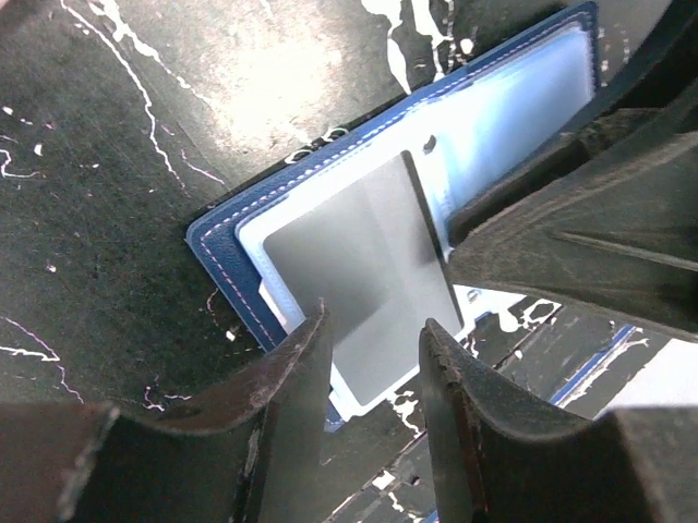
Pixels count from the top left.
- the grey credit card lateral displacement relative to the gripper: Left: 6 millimeters.
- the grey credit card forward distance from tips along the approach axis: 21 millimeters.
